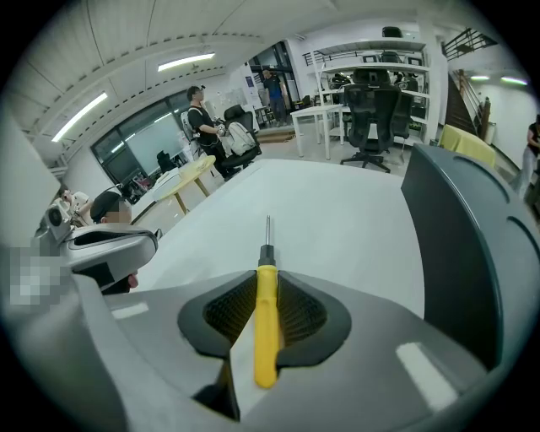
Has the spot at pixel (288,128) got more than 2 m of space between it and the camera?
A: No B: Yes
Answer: B
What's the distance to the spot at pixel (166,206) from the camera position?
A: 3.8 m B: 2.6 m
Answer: B
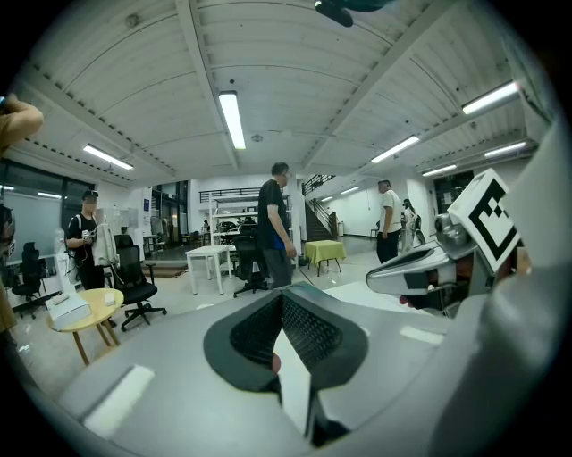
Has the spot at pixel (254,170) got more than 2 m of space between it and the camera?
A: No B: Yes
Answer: B
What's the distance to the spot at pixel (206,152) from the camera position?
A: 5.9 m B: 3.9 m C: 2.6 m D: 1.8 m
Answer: C
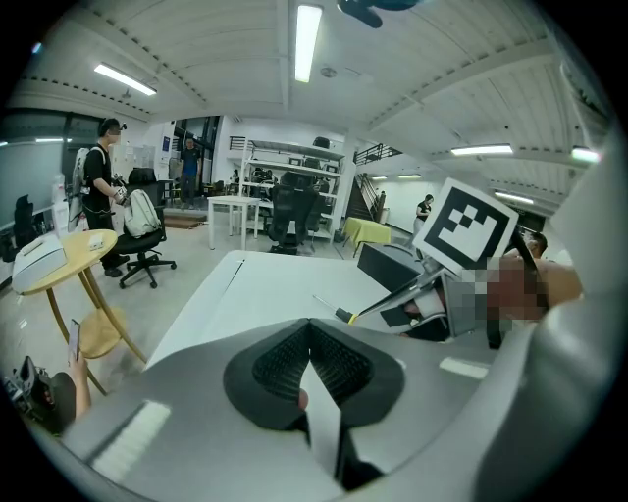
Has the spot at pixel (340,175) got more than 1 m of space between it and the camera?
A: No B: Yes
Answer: B
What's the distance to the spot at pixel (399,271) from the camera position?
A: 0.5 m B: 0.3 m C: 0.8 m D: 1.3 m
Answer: B
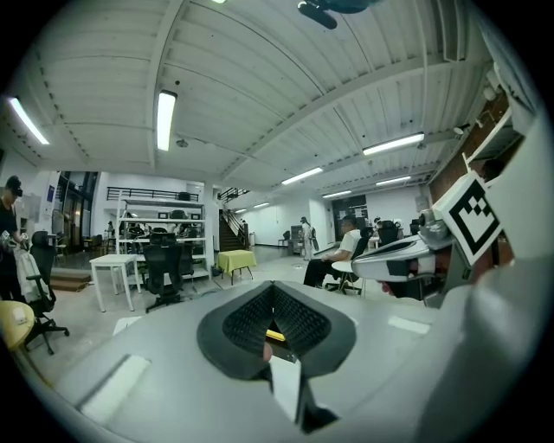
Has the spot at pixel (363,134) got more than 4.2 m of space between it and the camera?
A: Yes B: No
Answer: B
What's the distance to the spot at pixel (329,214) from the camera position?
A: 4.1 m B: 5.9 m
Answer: B
